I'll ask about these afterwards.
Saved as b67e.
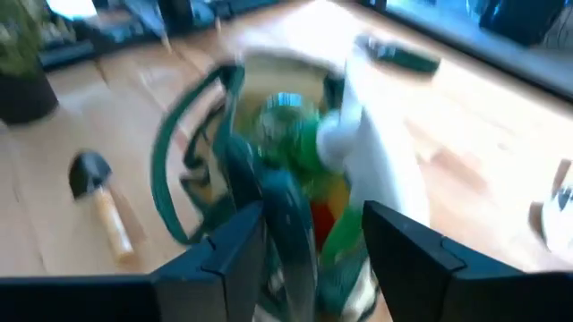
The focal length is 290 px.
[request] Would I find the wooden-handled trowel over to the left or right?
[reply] left
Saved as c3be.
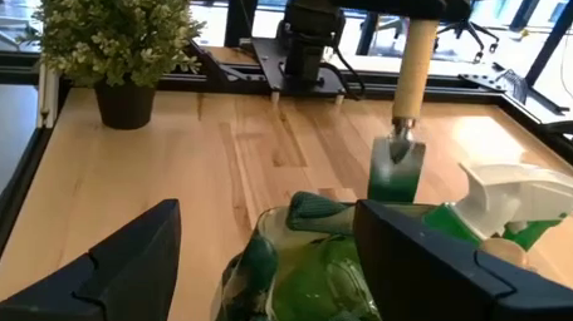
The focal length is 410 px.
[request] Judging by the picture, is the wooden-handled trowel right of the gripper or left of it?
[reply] right
